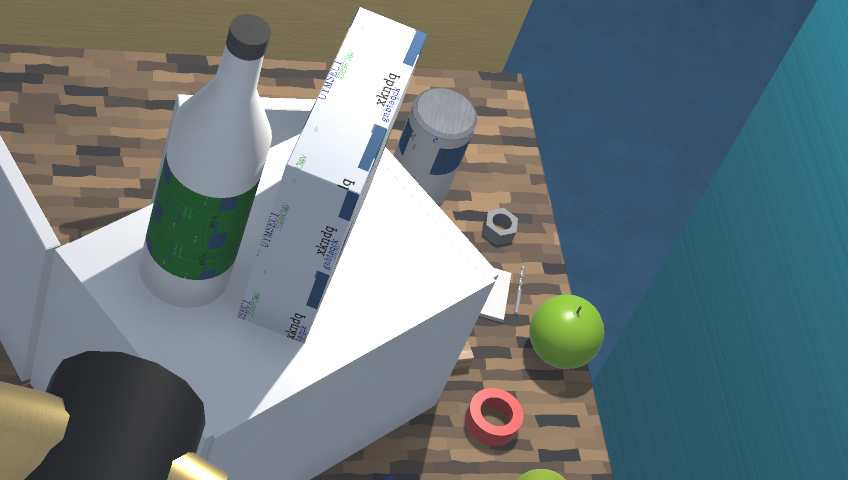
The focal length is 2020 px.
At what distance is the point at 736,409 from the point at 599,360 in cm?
68.2

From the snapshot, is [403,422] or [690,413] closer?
[403,422]

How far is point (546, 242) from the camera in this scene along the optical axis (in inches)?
82.00

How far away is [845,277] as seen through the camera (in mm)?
2129

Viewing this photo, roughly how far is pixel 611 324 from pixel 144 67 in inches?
47.14

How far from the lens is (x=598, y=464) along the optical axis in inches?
76.15

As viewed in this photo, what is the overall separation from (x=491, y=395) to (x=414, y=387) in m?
0.11

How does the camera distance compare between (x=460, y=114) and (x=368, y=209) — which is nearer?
(x=368, y=209)

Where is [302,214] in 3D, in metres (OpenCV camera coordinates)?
(-0.093, -0.020, 1.555)

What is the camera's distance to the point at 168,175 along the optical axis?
1565mm

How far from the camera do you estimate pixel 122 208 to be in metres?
1.97

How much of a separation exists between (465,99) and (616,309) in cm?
116.2

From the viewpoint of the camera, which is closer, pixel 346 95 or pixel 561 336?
pixel 346 95

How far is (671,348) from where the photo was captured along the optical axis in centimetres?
255.6

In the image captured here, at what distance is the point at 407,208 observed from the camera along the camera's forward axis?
1792 millimetres

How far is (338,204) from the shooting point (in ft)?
5.04

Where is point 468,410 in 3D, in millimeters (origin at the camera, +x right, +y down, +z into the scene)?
(42, 161, 1917)
